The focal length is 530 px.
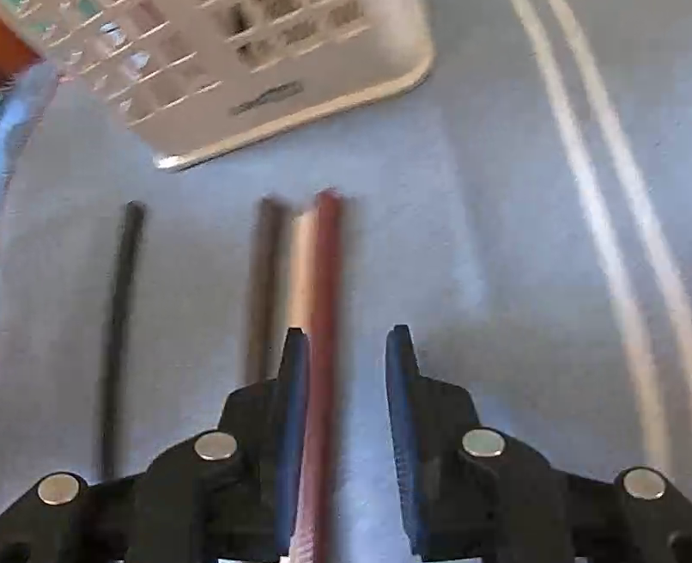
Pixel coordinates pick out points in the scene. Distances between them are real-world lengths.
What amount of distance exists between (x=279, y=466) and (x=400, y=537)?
0.224ft

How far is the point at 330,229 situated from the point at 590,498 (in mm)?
132

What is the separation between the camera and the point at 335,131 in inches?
8.04

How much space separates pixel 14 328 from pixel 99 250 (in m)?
0.068

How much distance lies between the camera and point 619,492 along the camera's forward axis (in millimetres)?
70

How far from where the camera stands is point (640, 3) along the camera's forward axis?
159mm

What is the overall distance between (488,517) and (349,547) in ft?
0.255

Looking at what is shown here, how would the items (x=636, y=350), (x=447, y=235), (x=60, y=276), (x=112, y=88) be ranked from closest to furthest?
(x=636, y=350)
(x=447, y=235)
(x=112, y=88)
(x=60, y=276)

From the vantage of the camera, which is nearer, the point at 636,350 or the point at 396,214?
the point at 636,350

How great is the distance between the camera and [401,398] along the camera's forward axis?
100 millimetres

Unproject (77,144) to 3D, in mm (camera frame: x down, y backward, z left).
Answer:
(-77, -277, 160)

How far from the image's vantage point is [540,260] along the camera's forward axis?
0.148 metres

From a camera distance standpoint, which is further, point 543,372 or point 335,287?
point 335,287

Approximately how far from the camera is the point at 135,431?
184mm

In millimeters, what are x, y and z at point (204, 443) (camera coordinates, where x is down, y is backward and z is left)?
(27, -84, 23)

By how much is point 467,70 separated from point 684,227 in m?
0.102

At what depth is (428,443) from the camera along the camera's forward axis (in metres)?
0.086

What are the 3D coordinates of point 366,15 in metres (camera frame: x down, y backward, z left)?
(-0.091, -0.166, -0.007)

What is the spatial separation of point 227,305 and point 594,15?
0.179 metres

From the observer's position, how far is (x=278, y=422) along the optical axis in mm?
92

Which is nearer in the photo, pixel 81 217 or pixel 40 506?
pixel 40 506

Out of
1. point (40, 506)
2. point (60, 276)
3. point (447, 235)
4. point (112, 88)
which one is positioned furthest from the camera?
point (60, 276)

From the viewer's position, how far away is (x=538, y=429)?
129 mm
